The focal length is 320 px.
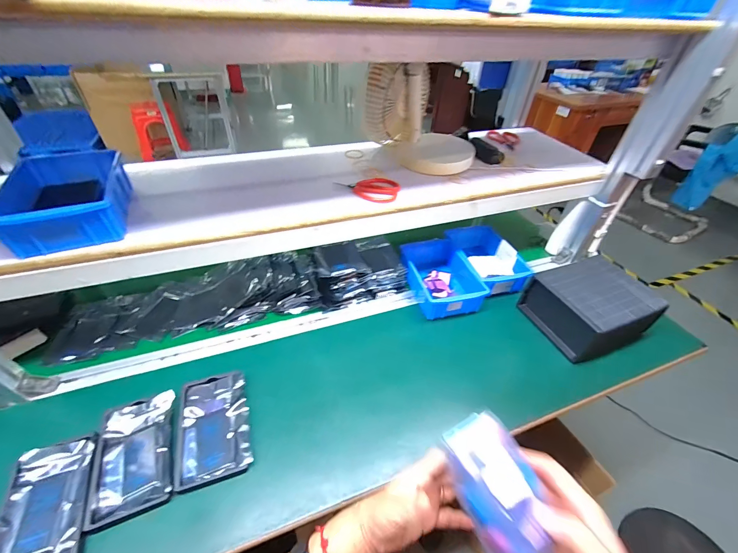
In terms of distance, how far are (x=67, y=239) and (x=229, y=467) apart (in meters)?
0.375

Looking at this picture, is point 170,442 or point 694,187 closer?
point 170,442

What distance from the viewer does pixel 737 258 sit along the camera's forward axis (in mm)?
1924

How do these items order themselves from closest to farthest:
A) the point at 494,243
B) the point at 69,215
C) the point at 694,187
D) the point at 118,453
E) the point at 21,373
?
the point at 69,215
the point at 118,453
the point at 21,373
the point at 494,243
the point at 694,187

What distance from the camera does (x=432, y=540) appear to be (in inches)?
35.37

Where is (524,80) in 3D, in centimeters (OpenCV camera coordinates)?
(41.1, -51.7, 83.3)

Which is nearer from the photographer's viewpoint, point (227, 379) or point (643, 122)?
point (227, 379)

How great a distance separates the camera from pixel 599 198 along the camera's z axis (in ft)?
2.353

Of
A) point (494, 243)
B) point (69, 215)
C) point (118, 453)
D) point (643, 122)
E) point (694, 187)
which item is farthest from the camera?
point (694, 187)

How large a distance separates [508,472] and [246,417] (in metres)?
0.378

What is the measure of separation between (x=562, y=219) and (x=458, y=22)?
590mm

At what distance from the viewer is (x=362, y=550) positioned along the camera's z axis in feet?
1.086

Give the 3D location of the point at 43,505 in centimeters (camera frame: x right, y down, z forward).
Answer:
(-41.4, 29.1, 40.3)

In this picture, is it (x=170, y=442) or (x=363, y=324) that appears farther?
(x=363, y=324)

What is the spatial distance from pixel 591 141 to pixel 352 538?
282.3 centimetres

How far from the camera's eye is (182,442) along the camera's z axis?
0.462 m

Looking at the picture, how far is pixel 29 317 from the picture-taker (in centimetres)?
59.9

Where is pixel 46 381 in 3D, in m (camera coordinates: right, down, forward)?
(-0.526, 0.170, 0.515)

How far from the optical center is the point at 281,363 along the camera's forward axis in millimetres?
557

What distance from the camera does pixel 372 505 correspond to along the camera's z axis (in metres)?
0.343

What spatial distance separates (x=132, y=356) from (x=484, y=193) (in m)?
0.722

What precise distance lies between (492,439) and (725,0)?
72.0cm

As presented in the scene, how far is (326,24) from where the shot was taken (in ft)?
1.115
